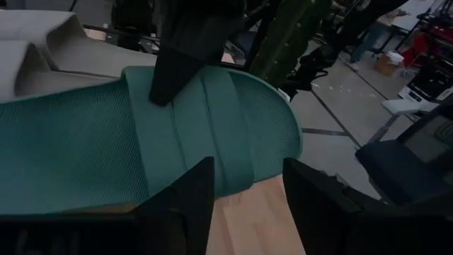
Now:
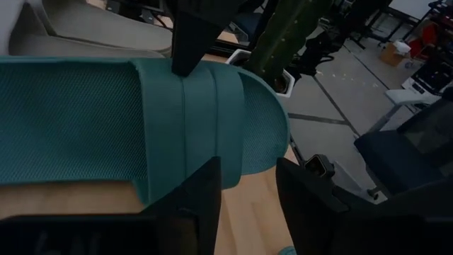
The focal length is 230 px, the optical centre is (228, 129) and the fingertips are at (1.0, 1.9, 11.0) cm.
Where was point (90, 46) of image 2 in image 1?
[91, 78]
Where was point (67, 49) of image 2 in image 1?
[69, 83]
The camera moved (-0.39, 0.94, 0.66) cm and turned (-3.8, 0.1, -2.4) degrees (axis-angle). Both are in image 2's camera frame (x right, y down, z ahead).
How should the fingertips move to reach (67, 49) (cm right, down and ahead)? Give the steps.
Match in image 1: (69, 83)
Lens distortion: small, but the shift is too small to rely on once the turn is undone
Depth ≈ 23.8 cm
Right of the camera ≈ -16.9 cm
Down from the camera ≈ -8.4 cm
Offset = (right, down, depth) − fingertips = (-16.9, -8.4, 23.8) − (1.0, 1.9, 11.0) = (-17.9, -10.3, 12.8) cm
Between the fingers? no
